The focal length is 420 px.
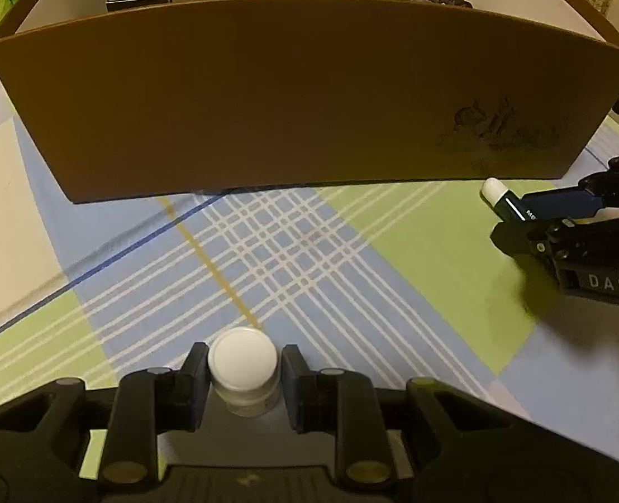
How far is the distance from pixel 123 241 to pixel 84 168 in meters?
0.05

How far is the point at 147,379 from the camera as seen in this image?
94 millimetres

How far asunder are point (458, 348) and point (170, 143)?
0.572 feet

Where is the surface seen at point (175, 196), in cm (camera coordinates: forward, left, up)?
(22.8, 7.6, 3.2)

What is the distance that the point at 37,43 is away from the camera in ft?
0.41

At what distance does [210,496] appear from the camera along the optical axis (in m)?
0.05

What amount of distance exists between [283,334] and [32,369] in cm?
12.9

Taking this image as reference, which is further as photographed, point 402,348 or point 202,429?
point 402,348

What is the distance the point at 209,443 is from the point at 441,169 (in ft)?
0.64

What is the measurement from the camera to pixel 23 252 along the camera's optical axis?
19.9 centimetres

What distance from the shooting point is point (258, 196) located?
235 mm

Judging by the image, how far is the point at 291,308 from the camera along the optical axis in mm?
201

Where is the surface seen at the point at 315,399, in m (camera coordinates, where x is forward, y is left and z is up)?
(0.101, -0.002, -0.037)

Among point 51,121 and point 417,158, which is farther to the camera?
point 417,158

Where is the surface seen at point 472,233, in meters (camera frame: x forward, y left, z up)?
(0.232, -0.096, 0.010)

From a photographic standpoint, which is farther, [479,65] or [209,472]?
[479,65]

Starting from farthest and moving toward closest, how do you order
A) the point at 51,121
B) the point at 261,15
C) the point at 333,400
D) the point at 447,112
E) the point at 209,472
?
the point at 447,112 > the point at 51,121 > the point at 261,15 > the point at 333,400 > the point at 209,472

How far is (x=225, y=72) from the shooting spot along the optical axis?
160 millimetres

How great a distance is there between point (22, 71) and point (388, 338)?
8.15 inches

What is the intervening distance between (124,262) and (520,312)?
217mm

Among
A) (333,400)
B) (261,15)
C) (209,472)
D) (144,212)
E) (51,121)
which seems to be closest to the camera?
(209,472)

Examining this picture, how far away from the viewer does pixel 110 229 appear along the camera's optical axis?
0.21 metres

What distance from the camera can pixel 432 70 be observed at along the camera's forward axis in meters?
0.17
